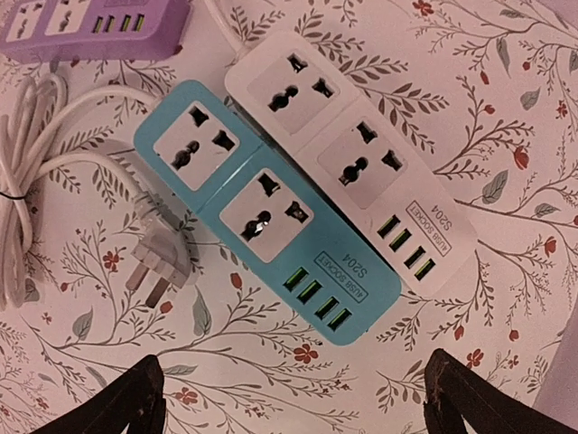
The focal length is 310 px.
**Question:** open gripper how much for the teal power strip at [328, 275], in cm? Round it.
**Answer:** 5 cm

**Question:** What's the length of the vector from the teal power strip at [328, 275] to the white power strip at [305, 104], in cm? Round it.
**Answer:** 8 cm

